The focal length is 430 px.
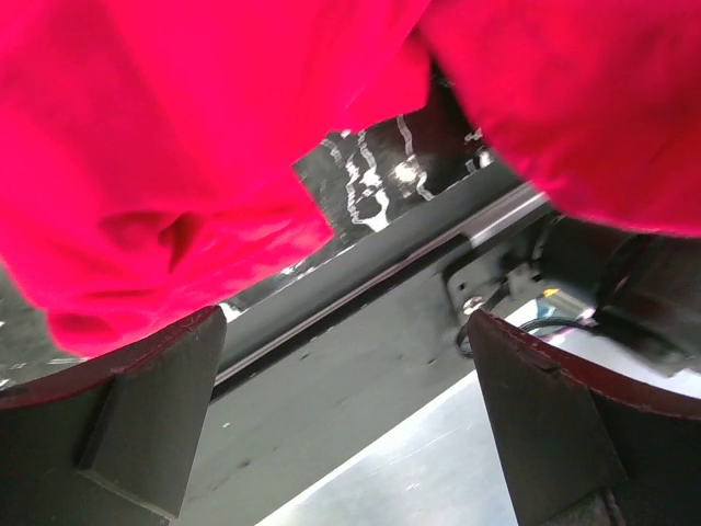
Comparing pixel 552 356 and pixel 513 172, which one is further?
pixel 513 172

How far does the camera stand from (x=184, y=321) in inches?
4.98

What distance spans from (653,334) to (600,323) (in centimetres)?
3.7

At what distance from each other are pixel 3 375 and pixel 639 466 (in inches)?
10.34

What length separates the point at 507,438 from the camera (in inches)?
4.63

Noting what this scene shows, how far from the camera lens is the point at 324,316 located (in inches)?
11.22

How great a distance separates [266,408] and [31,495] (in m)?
0.227

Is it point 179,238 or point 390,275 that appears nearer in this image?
point 179,238

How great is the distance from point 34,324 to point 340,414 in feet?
0.649

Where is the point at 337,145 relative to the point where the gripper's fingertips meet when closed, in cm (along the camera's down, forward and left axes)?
(-8.7, 8.7, 0.6)

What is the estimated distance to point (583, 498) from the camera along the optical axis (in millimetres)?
79

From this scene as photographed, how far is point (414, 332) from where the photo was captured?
1.023 ft

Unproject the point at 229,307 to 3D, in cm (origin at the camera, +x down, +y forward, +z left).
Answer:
(2.3, 24.6, 7.1)

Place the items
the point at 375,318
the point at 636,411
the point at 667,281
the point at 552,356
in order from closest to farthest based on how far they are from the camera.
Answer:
the point at 636,411
the point at 552,356
the point at 667,281
the point at 375,318

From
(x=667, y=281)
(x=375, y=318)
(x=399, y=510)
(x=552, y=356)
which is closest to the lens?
(x=552, y=356)

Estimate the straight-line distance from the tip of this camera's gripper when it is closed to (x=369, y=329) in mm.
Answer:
147

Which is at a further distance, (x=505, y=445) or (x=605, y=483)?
(x=505, y=445)

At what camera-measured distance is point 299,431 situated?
30.2 cm

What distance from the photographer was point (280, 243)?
237mm

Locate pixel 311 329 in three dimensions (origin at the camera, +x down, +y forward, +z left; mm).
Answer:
(41, 281, 27)

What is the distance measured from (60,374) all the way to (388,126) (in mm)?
204

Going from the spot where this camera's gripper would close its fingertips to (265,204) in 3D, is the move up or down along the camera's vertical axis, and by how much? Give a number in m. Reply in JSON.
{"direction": "up", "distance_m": 0.052}

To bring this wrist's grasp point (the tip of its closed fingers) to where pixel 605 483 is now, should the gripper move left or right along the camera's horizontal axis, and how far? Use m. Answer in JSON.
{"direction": "right", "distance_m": 0.046}

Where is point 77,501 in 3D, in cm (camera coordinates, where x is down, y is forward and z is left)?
(4.0, 7.3, 4.7)

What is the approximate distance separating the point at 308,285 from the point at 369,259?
0.148 feet

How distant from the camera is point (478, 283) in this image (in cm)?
31.1

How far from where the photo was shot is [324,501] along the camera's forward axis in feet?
1.132
